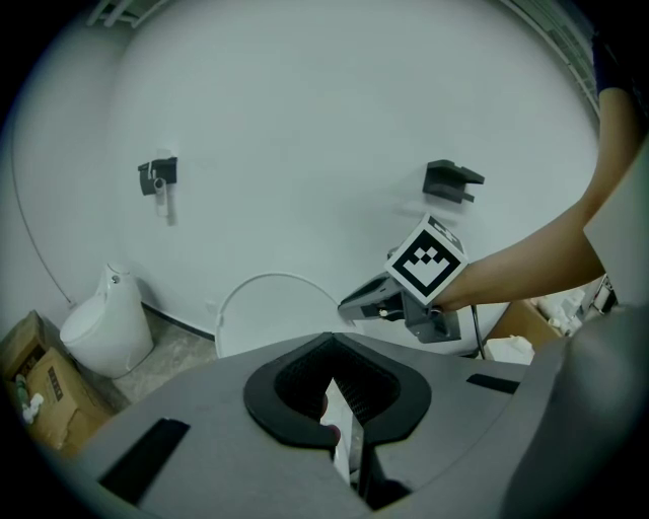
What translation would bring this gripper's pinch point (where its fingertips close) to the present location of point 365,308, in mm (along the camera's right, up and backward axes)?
(43, -16, -95)

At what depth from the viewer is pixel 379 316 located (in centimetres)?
19.8

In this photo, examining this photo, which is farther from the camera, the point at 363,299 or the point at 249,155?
the point at 249,155

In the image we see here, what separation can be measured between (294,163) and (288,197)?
10.8 cm

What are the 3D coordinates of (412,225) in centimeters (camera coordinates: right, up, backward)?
(28.2, 11.4, -47.9)

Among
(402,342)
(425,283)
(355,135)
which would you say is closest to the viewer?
(425,283)

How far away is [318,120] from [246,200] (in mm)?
351

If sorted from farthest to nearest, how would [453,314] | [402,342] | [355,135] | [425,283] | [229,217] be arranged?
[402,342] > [229,217] > [355,135] > [453,314] > [425,283]

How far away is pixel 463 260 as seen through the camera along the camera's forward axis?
0.122 metres

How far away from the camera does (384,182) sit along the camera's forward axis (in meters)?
0.433

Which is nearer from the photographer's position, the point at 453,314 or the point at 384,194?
the point at 453,314

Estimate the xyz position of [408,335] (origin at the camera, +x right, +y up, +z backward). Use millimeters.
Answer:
(394, -379, -670)

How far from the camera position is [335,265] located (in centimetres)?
55.5

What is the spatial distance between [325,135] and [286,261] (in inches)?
17.42

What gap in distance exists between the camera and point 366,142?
388 mm

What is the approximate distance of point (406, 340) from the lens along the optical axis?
0.685 metres

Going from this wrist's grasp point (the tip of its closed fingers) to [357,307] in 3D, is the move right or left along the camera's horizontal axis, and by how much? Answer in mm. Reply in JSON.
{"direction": "right", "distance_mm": 33}

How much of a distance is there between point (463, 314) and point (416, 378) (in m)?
0.891

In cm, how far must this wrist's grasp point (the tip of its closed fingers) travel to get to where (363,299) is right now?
11.3

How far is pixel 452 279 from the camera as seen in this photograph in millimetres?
129

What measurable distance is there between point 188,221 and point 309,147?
1.958 ft

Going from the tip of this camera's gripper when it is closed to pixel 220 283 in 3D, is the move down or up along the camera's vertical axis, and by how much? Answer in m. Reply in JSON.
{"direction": "down", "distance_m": 0.063}

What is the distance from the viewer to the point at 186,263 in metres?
0.613

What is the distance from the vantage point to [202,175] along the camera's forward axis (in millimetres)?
446

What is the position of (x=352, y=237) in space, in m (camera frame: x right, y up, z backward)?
(0.079, 0.072, -0.511)

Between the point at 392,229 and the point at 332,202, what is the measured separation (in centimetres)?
22.1

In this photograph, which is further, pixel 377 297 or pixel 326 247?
pixel 326 247
